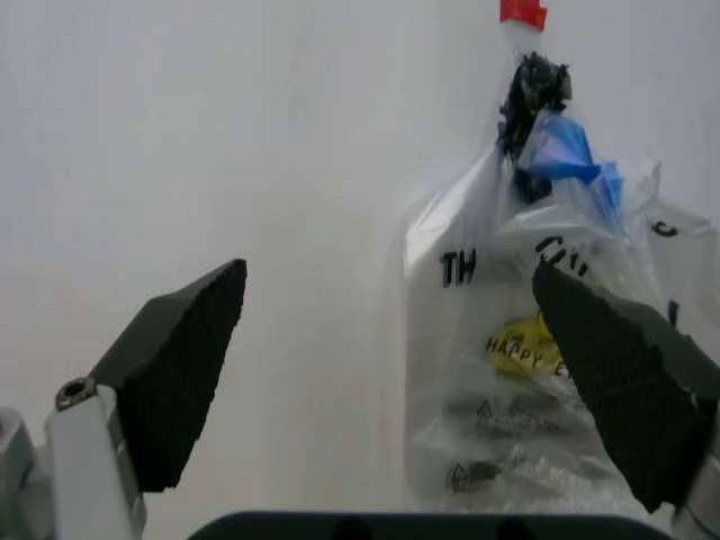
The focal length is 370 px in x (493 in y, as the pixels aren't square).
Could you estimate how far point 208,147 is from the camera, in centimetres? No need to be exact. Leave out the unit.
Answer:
45
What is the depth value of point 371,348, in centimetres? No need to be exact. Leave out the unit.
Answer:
49
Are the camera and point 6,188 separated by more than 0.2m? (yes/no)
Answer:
yes
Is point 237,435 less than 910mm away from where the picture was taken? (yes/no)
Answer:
yes
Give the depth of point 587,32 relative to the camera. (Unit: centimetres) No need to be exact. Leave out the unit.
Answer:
46
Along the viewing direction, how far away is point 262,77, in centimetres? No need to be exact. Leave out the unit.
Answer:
44
